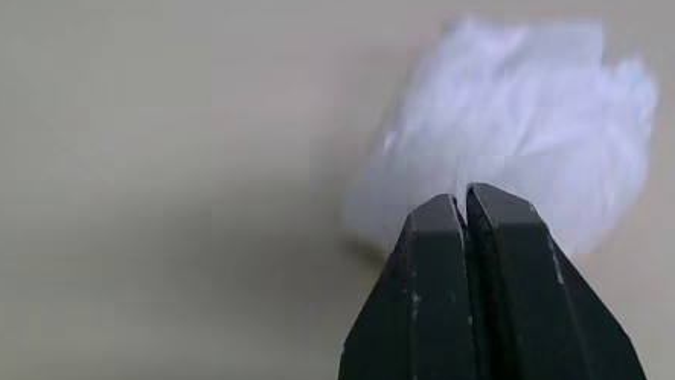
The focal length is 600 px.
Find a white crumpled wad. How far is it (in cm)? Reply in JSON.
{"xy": [508, 127], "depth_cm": 12.2}
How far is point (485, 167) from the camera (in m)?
0.12
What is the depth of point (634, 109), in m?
0.12
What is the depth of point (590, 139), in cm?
12.2
